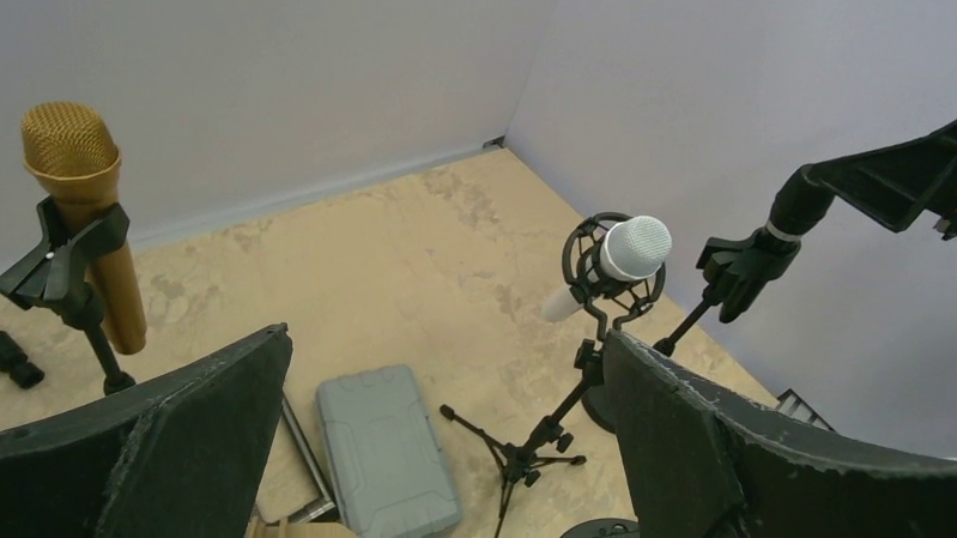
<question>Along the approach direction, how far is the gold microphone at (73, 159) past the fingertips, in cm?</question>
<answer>16.7cm</answer>
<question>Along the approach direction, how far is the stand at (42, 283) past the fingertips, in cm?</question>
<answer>11.6cm</answer>
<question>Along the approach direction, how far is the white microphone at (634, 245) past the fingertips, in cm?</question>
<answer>18.6cm</answer>
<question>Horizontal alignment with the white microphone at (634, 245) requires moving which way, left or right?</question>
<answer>right</answer>
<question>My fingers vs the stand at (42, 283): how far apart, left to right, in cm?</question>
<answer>left by 25.8cm</answer>
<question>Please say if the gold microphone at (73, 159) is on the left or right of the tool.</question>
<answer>left</answer>
